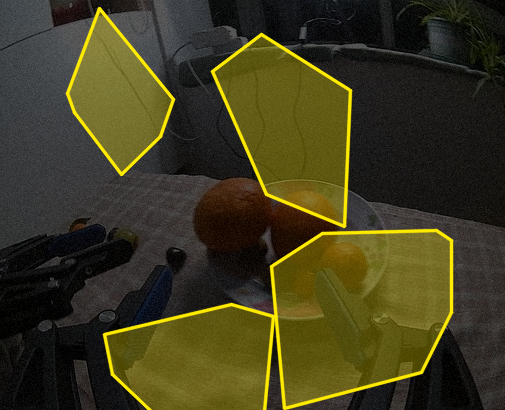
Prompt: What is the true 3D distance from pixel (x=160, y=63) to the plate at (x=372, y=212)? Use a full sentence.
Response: In the real scene, pixel (x=160, y=63) and the plate at (x=372, y=212) are separated by 65.6 cm, point to point.

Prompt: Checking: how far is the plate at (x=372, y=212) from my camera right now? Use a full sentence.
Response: Looking through the camera, the plate at (x=372, y=212) is about 22.4 cm away.

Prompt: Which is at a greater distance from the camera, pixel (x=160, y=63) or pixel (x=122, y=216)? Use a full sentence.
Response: For pixel (x=160, y=63) versus pixel (x=122, y=216), the deeper object is pixel (x=160, y=63).

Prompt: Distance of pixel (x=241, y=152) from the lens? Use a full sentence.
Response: The estimated depth of pixel (x=241, y=152) from the camera is 63.7 cm.

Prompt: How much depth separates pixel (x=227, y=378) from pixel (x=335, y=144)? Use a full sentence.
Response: The additional distance from the camera to pixel (x=335, y=144), beyond pixel (x=227, y=378), is 39.0 cm.

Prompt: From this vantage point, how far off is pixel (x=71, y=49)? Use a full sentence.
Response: Pixel (x=71, y=49) has a depth from the camera of 29.5 cm.

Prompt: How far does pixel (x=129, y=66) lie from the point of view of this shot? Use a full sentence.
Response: The distance from the camera to pixel (x=129, y=66) is 45.6 cm.

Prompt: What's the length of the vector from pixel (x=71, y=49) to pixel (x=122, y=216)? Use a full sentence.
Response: Pixel (x=71, y=49) and pixel (x=122, y=216) sit about 39.3 cm from each other.

